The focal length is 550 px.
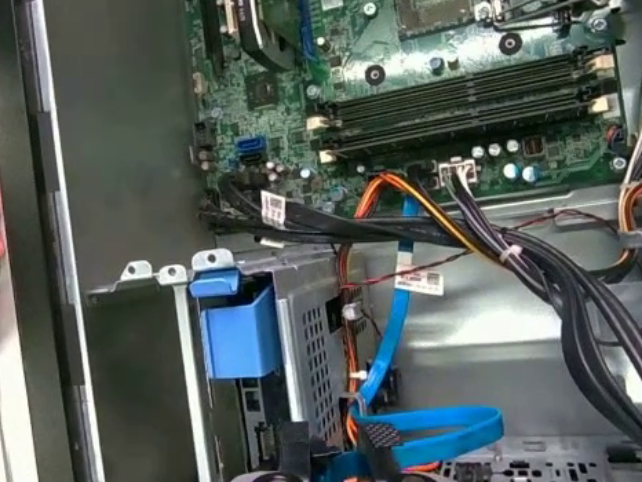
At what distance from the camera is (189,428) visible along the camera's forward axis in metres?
0.303

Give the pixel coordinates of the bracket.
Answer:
(236, 329)

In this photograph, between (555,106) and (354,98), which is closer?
(555,106)

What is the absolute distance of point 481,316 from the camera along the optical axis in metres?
0.325

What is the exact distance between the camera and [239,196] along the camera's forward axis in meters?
0.284

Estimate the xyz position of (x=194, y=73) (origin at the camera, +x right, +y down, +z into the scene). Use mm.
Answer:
(-83, -110, 355)

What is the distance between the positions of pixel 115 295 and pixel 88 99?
0.088 m

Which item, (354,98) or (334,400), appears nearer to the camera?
(334,400)

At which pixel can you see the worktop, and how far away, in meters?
(66, 39), 0.226 meters

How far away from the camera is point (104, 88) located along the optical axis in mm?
257

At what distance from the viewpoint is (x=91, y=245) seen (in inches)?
8.84

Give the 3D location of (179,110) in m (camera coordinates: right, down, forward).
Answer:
(-0.088, -0.081, 0.337)

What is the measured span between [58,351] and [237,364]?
71mm

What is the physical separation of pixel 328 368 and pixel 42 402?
0.388 ft

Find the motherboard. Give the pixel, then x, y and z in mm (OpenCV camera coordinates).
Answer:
(441, 24), at (67, -121, 307)

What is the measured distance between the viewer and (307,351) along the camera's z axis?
0.737 feet

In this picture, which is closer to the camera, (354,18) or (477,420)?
(477,420)

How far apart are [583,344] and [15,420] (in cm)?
43.8

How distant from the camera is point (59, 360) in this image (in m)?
0.206

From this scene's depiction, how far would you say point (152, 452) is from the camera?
264mm
